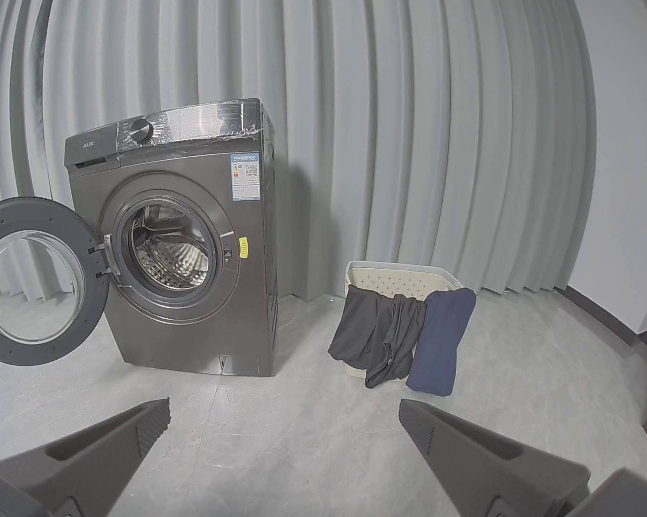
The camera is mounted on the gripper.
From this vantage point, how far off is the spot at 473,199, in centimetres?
The camera is 125.1 cm from the spot at 473,199.
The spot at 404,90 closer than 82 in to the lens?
yes
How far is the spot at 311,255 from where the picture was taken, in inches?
Its depth is about 47.4 in.
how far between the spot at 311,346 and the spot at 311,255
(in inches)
The distance is about 17.4 in.
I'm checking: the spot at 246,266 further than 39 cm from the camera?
yes
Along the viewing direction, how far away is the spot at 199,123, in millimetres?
It's about 484 mm away.
